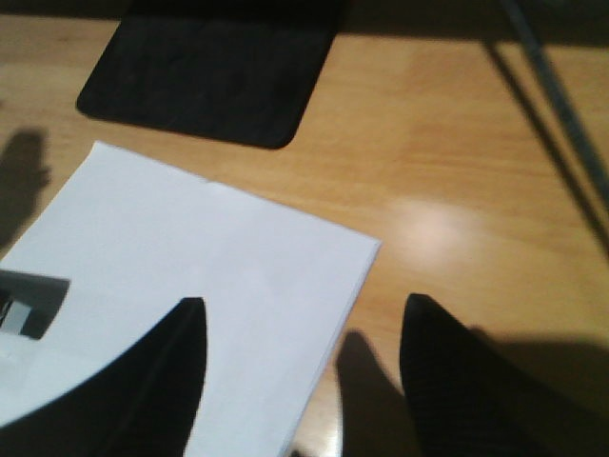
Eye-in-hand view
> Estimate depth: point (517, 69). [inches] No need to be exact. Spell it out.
nine inches
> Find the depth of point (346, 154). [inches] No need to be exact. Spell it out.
ten inches
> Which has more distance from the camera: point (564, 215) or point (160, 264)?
point (160, 264)
